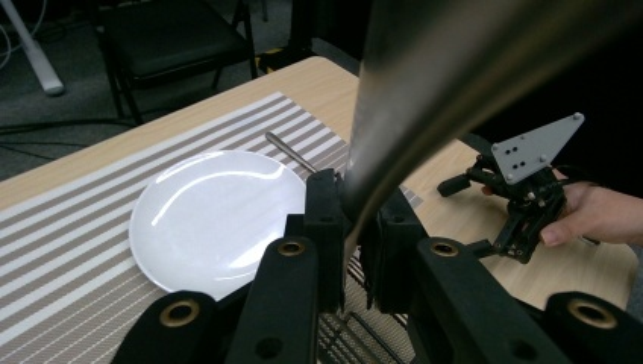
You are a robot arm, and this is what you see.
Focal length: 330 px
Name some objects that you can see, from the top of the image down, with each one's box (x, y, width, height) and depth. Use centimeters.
1. black folding chair: [88, 0, 170, 124], 97.3 cm
2. striped placemat: [0, 93, 347, 269], 31.5 cm
3. silver metal utensil: [265, 132, 52, 41], 46.9 cm
4. white plate: [129, 150, 176, 150], 37.2 cm

